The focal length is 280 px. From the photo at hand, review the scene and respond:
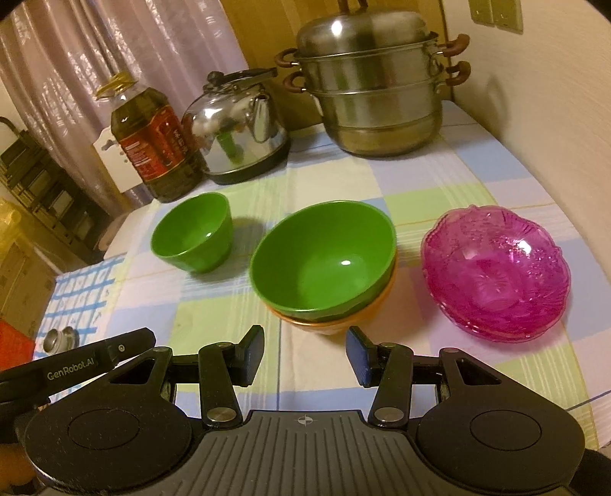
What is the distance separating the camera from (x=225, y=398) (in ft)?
0.208

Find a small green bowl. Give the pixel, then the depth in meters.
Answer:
(193, 232), 0.497 meters

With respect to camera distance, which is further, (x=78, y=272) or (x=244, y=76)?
(x=78, y=272)

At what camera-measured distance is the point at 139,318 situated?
0.435 m

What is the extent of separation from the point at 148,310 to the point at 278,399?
0.963 feet

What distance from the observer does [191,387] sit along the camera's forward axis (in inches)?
12.69

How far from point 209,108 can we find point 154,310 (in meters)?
0.420

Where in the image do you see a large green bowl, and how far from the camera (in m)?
[322,255], 0.343 m

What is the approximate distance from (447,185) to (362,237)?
22.7 centimetres

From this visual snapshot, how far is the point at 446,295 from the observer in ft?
0.867

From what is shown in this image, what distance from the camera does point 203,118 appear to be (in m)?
0.525

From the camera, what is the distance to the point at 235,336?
1.193 feet

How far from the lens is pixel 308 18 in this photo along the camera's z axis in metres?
0.478

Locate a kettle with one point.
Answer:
[238, 126]

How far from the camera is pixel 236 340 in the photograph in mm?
360

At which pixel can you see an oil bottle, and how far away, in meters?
[152, 140], 0.536 meters

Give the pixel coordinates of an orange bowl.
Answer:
[328,324]

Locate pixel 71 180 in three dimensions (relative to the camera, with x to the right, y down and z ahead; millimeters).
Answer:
(-1881, -667, 1672)

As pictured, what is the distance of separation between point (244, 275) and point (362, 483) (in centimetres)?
40.7

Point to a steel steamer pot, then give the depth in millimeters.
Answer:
(377, 84), 394 millimeters

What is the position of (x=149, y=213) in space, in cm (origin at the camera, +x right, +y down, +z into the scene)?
(-40.2, -13.0, 66.4)

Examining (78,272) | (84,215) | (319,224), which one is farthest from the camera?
(84,215)

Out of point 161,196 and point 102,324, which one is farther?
point 161,196
